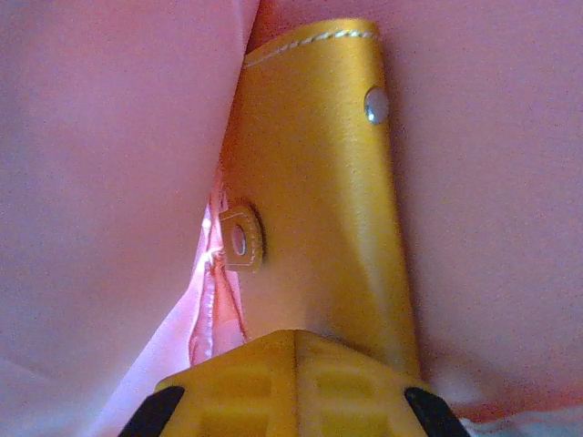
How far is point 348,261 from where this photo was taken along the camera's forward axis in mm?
80

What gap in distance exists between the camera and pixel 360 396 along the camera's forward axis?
6.1 centimetres

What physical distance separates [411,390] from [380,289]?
0.02 metres

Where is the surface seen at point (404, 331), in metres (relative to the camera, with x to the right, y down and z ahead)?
(0.026, 0.026, 0.079)

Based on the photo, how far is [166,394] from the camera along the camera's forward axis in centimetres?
6.1

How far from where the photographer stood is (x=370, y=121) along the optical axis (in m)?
0.08

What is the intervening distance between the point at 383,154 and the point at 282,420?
0.181ft

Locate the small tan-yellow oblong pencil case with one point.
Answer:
(319, 200)

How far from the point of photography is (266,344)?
0.08 metres

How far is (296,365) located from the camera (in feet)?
0.23

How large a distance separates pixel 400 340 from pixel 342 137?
0.05 meters

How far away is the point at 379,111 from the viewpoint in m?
0.08

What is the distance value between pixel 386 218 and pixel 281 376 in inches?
1.55

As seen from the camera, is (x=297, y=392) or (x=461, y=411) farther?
(x=461, y=411)

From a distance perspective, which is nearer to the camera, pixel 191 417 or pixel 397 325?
pixel 191 417

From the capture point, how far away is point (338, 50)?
0.08m

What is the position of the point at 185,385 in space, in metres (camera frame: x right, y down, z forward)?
(-0.018, 0.030, 0.064)

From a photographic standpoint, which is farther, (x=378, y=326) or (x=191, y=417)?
(x=378, y=326)
